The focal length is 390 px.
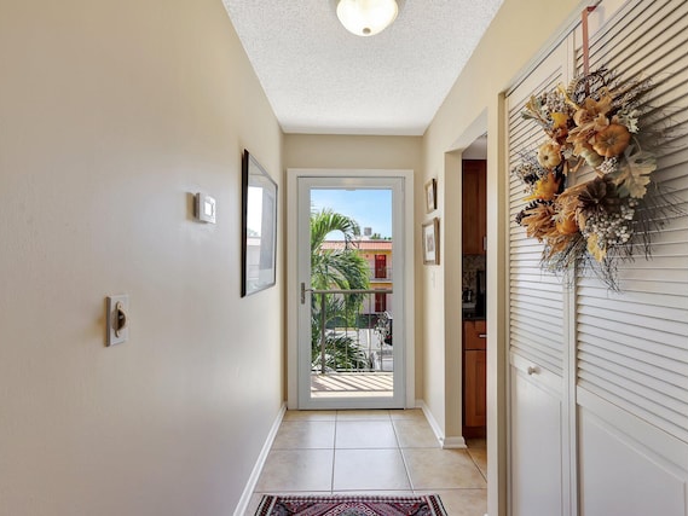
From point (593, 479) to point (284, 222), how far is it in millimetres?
2739

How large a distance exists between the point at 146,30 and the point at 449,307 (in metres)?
2.25

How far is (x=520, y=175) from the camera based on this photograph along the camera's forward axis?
1319mm

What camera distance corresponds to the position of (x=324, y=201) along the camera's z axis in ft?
11.2

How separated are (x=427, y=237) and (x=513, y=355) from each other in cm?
157

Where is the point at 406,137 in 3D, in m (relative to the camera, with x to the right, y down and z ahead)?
(0.56, -1.07, 3.44)

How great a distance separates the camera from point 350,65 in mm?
2277

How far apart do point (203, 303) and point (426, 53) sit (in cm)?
174

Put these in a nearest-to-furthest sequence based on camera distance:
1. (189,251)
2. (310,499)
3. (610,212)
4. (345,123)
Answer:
(610,212), (189,251), (310,499), (345,123)

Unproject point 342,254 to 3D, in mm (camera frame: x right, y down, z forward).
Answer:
(-8, -32, 3435)

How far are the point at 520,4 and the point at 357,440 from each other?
8.86 ft

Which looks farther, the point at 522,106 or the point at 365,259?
the point at 365,259

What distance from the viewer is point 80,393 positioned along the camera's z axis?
793 millimetres

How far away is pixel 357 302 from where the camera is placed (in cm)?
346

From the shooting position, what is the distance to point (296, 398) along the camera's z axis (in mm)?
3401

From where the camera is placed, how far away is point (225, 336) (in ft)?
5.75

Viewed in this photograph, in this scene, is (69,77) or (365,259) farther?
(365,259)

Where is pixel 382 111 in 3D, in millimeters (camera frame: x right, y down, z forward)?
(293, -1098, 2930)

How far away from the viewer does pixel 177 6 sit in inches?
50.0

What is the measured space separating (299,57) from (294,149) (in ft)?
4.08

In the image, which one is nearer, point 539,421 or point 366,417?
point 539,421

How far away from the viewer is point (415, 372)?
3.43 meters

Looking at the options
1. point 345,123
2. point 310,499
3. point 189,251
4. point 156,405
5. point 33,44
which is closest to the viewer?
point 33,44
